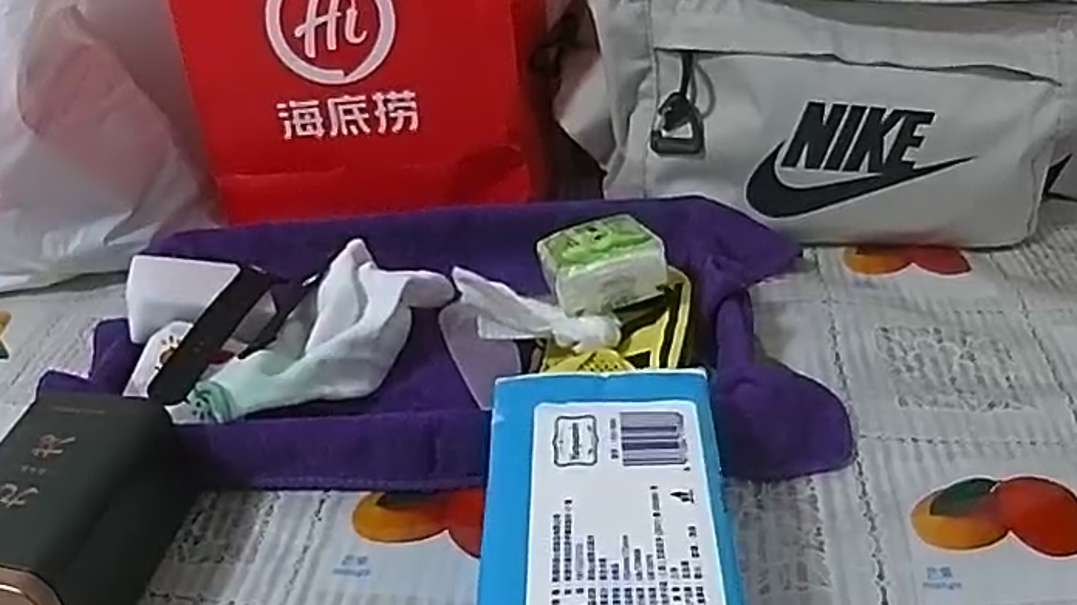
How wide must the gripper open to fit around the green tissue pack at (607, 262), in cm? Round it. 6cm.
Which of the purple towel or the dark green box is the shorter distance from the camera? The dark green box.
What's the spatial distance between the blue tissue pack at (615, 560) and the dark green box at (54, 545), in cm? Round it. 21cm.
The blue tissue pack at (615, 560) or the green tissue pack at (607, 262): which one is farther away from the camera? The green tissue pack.
